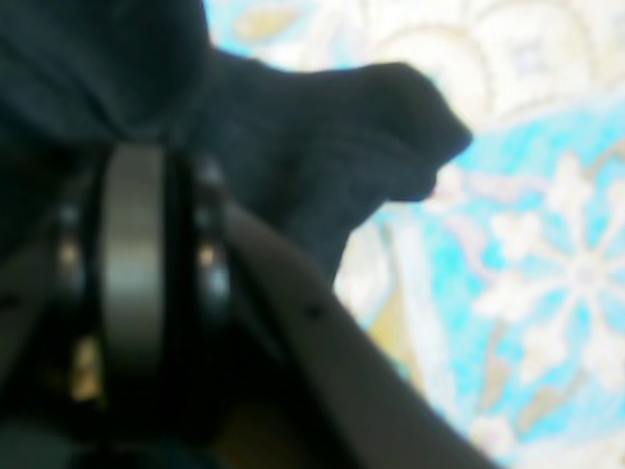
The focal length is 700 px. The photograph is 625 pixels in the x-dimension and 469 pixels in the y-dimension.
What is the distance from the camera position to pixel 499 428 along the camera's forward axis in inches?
8.13

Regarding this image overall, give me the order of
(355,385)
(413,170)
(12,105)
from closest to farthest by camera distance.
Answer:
(355,385) < (12,105) < (413,170)

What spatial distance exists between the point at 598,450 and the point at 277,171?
12.1cm

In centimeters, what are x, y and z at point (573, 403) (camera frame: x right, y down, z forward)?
(6.9, 4.6, 21.1)

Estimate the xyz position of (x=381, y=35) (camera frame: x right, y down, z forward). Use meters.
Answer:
(0.017, -0.053, 0.196)

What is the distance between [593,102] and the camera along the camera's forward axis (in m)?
0.21

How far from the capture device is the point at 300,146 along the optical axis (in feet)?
0.56

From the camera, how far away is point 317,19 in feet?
0.63

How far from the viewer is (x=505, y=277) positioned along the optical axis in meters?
0.21

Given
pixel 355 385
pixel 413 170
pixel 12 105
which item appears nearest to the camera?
pixel 355 385

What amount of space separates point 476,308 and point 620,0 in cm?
9.1

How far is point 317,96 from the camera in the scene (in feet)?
0.58

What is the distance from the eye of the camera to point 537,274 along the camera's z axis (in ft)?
0.68

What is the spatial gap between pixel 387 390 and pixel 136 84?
11.0 centimetres

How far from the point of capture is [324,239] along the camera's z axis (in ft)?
0.56

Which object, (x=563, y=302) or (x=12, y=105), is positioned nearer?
(x=12, y=105)

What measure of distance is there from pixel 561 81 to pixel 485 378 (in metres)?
0.08

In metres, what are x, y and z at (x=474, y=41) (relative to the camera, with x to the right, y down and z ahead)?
(0.041, -0.051, 0.202)

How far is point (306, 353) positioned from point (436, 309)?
0.13 meters

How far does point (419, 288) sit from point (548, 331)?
0.04 metres

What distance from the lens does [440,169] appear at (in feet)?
0.65

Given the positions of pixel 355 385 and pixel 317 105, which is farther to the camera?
pixel 317 105

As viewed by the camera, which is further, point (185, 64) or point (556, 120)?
point (556, 120)
